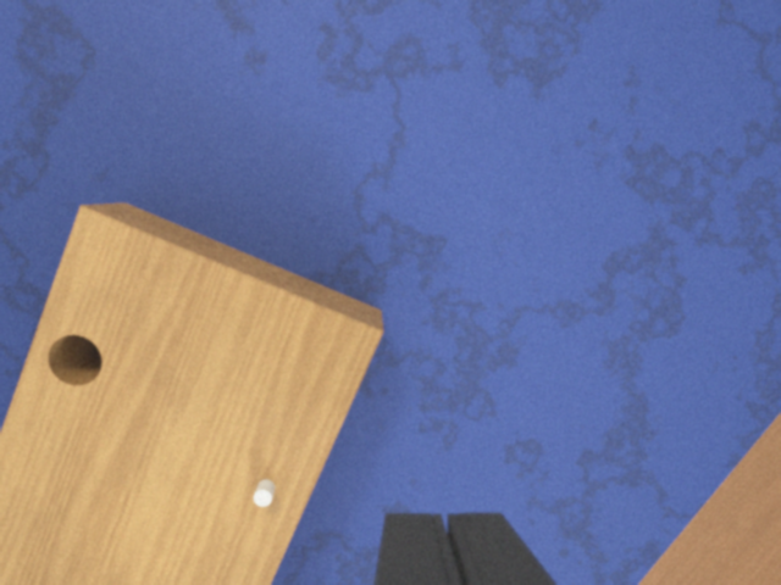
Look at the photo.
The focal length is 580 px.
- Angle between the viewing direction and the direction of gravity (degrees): 10°
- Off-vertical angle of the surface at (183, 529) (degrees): 90°
